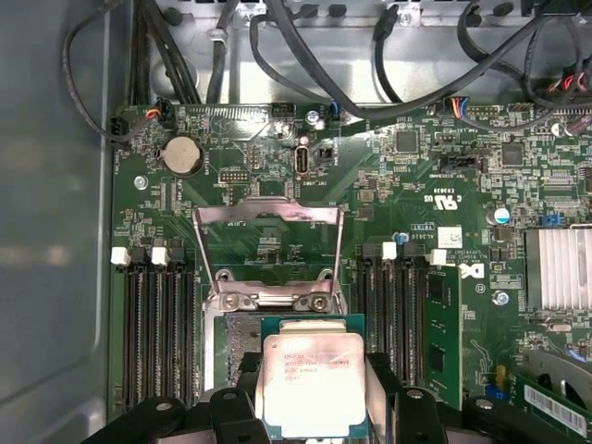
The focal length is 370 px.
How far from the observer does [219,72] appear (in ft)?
0.721

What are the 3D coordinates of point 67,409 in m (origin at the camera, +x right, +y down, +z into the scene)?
(-0.104, 0.084, 0.167)

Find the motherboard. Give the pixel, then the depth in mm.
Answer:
(416, 185), 200 mm

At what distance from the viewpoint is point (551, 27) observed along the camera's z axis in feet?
0.676

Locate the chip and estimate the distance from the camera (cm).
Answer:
[312, 393], 15.2 cm

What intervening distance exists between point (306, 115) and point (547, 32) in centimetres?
14.5

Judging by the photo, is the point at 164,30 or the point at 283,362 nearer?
the point at 283,362

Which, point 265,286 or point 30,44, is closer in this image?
point 30,44

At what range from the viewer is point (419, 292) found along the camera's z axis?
191mm

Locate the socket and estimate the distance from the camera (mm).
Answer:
[236, 347], 192 mm

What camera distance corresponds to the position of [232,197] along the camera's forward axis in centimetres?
20.0

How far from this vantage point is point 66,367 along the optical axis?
0.165m

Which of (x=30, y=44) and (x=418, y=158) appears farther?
(x=418, y=158)

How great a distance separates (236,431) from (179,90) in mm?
186

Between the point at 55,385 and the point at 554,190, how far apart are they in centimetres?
26.5

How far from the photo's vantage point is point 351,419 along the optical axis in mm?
152

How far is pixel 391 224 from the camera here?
199mm

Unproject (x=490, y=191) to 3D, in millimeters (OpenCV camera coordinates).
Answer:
(108, -19, 199)

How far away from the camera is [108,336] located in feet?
0.641

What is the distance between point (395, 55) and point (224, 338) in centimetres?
19.0

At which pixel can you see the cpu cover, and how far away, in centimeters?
[269, 205], 19.6 centimeters
